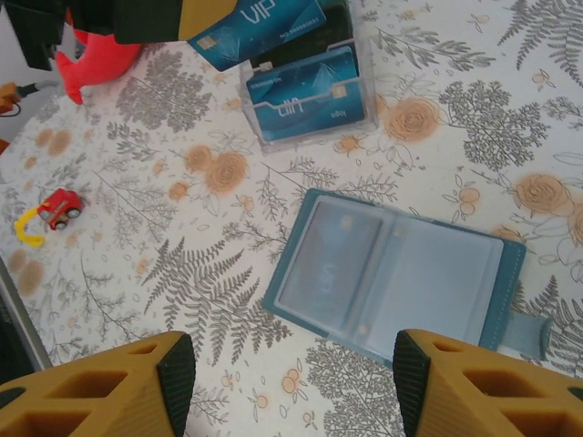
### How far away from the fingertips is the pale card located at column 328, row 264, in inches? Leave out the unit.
6.9

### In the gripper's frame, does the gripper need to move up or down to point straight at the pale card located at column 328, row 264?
down

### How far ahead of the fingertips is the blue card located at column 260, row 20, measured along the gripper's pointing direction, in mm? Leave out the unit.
182

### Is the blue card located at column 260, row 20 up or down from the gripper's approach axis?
up

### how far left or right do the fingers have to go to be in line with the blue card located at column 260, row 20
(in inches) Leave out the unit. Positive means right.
-0.8

